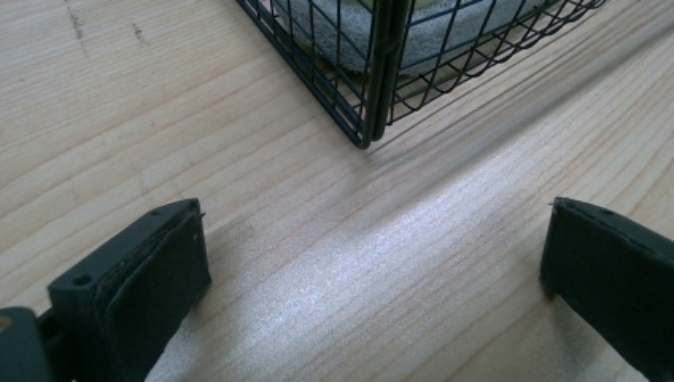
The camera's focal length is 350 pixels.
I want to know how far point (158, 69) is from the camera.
13.7 centimeters, roughly.
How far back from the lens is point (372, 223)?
I'd say 10.8 centimeters.
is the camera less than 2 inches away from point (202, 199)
no
